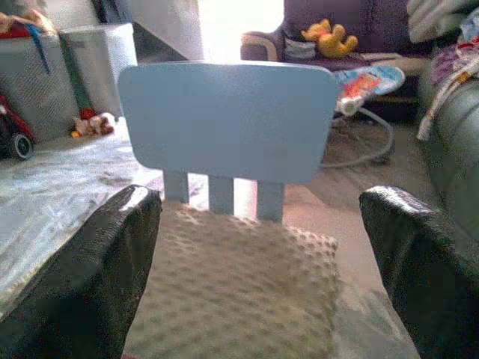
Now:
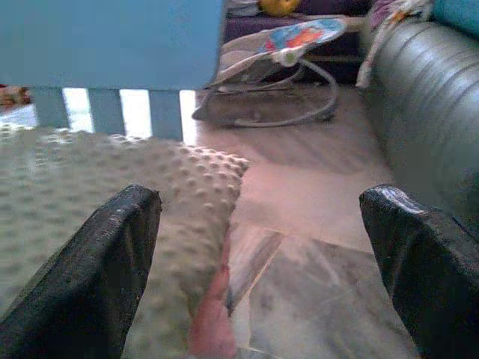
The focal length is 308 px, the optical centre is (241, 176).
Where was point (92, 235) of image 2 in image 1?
on the gripper
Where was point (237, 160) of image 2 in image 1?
[330, 242]
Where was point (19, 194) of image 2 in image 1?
[185, 276]
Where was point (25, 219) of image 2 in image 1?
[197, 299]
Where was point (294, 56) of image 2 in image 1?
[354, 106]
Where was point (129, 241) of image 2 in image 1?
on the gripper
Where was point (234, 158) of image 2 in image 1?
[328, 241]
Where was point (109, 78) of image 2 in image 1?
[228, 168]
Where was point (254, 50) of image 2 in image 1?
hidden
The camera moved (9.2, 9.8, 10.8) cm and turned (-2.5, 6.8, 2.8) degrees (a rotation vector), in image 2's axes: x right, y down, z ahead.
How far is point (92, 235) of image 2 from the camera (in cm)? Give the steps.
Same point in image 1: it moves with the camera, so can't triangulate
Depth ~ 6.8 cm
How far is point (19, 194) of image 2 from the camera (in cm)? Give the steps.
Same point in image 1: (185, 276)
Lens distortion: small
Without the rotation = (185, 276) rotated by (2.5, -6.8, -2.8) degrees = (152, 267)
Shift in x = 152 - 19 = 133 px
Pixels from centre = 152 - 241 = -89 px
Depth = (focal length * move right - pixels from centre * move ahead) / shift = (308 * 9.2 - (-89) * 10.8) / 133 = (2833.6 - (-961.2)) / 133 = 3794.8 / 133 = 28.5 cm
